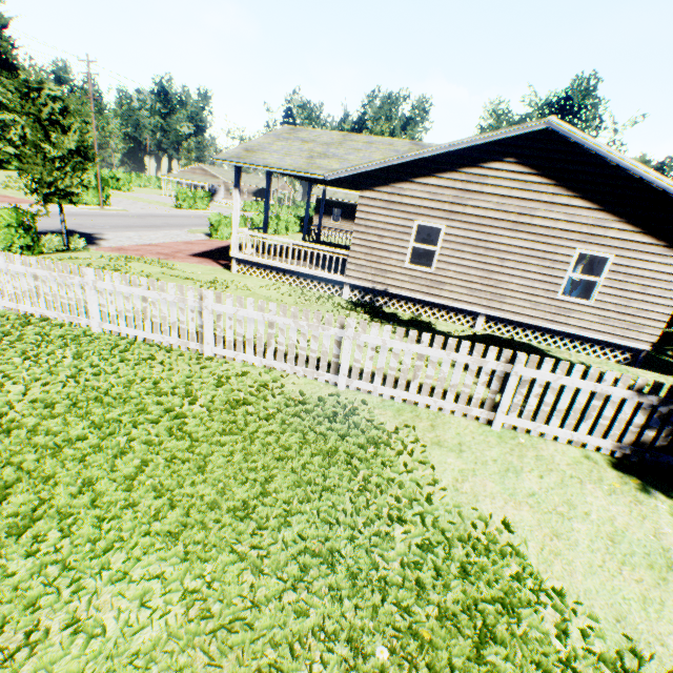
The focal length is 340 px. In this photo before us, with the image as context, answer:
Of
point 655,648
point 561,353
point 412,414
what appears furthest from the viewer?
point 561,353

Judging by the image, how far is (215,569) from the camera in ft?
8.50

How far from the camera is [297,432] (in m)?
4.21

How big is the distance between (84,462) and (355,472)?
2805 millimetres

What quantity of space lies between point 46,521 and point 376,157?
14.0m

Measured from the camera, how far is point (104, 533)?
8.91 ft

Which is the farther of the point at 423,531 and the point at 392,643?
the point at 423,531

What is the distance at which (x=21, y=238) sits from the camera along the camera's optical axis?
13.7 meters

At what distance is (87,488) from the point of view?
3109mm

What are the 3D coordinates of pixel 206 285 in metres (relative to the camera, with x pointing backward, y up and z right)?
(-10.45, 1.58, -4.03)

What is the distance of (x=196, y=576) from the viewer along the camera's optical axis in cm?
254

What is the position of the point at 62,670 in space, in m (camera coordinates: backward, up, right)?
(-2.00, -1.99, -1.63)

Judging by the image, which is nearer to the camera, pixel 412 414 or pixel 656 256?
pixel 412 414

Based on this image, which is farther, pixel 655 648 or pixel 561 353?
pixel 561 353

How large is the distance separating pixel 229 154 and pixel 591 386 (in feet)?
44.2

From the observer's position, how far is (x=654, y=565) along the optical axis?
330 cm

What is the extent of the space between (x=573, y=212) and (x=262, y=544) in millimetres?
11961

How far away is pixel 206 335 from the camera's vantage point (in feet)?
19.1

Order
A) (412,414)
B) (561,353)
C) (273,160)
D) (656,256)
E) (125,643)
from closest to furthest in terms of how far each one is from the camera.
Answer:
(125,643) < (412,414) < (561,353) < (656,256) < (273,160)

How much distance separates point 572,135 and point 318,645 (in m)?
12.2

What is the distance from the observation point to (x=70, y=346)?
5906 millimetres

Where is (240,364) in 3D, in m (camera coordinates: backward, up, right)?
(-5.89, -0.49, -1.68)

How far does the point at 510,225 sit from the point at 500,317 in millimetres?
3028
